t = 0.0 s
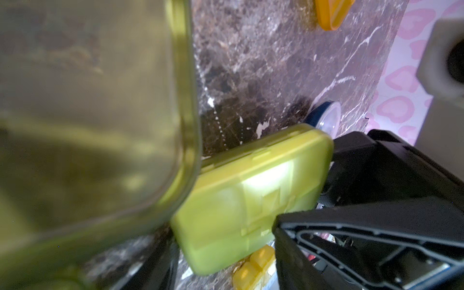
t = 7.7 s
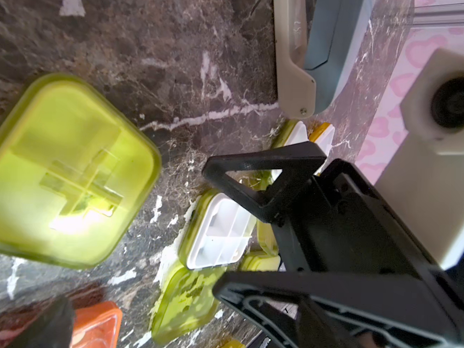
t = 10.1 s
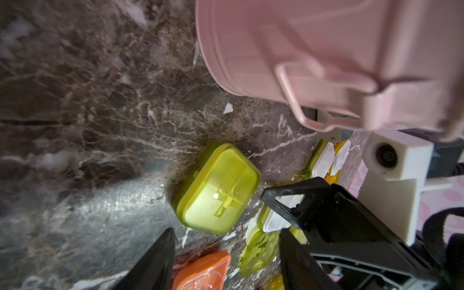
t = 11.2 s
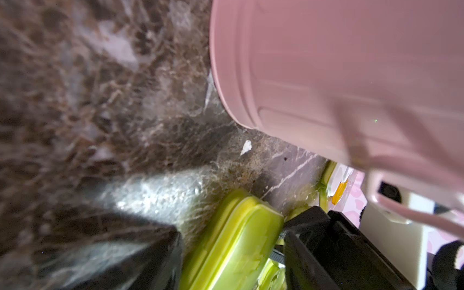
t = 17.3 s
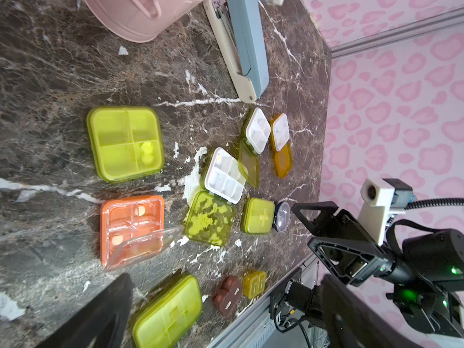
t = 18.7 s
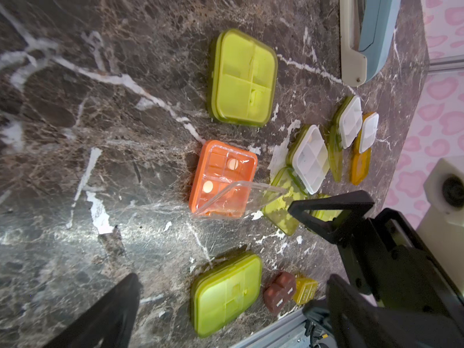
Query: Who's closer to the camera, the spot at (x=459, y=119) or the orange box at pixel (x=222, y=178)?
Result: Looks like the orange box at pixel (x=222, y=178).
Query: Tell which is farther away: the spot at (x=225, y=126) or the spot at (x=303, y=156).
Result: The spot at (x=303, y=156) is further.
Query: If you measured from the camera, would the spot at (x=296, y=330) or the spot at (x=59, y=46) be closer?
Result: Closer: the spot at (x=59, y=46)
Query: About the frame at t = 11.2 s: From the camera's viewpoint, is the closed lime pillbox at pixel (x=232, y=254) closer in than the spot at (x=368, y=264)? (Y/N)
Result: Y
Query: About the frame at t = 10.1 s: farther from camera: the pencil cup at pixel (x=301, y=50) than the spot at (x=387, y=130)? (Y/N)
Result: N
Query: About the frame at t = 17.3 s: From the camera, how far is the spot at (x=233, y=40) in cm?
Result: Around 29.9 cm.
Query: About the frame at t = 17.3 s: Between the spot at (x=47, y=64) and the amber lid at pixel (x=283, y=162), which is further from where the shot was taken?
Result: The amber lid at pixel (x=283, y=162) is further.
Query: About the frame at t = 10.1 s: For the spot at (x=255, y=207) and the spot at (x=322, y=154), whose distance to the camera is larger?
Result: The spot at (x=322, y=154) is deeper.
